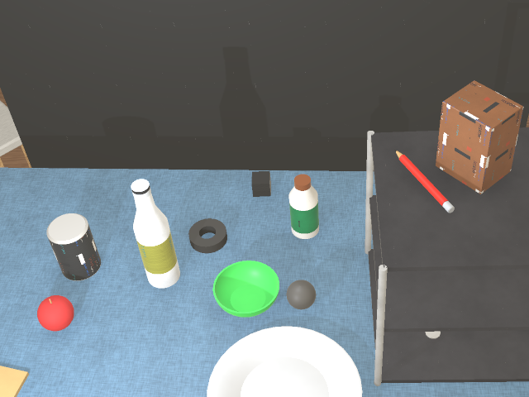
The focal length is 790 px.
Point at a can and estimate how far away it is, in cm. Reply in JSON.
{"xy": [73, 246], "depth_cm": 137.8}
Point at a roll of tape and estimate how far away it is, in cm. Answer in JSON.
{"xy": [209, 242], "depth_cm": 146.2}
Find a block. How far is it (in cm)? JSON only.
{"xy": [261, 184], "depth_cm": 153.8}
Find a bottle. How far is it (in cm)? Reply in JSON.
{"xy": [154, 238], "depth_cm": 132.5}
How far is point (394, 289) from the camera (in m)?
1.192
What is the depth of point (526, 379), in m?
1.226
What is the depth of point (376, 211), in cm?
130.9
